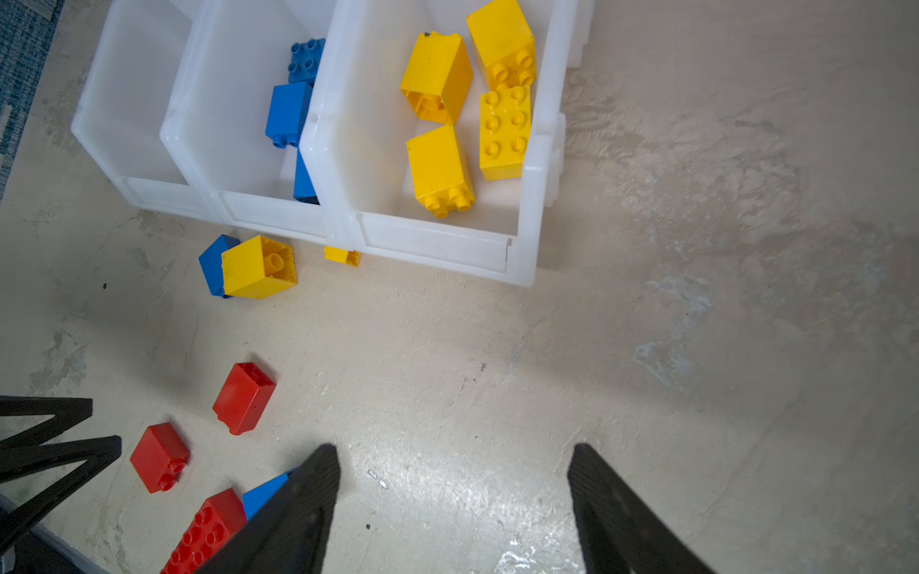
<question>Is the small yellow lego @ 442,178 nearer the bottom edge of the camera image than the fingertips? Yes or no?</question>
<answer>no</answer>
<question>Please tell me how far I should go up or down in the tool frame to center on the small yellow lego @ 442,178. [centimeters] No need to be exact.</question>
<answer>5 cm up</answer>
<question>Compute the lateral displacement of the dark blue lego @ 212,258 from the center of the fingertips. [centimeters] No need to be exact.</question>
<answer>20 cm left</answer>
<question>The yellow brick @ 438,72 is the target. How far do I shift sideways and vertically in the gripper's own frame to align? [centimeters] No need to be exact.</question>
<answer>1 cm left, then 11 cm up</answer>
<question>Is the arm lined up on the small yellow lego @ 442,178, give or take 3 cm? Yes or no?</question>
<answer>no</answer>
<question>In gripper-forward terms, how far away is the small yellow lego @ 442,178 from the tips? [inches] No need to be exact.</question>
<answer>roughly 5 in</answer>
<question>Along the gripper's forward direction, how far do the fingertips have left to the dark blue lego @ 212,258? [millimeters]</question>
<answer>roughly 193 mm</answer>
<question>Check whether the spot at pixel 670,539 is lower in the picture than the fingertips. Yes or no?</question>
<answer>yes</answer>
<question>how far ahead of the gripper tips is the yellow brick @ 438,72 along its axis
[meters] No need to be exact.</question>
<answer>roughly 0.18 m</answer>
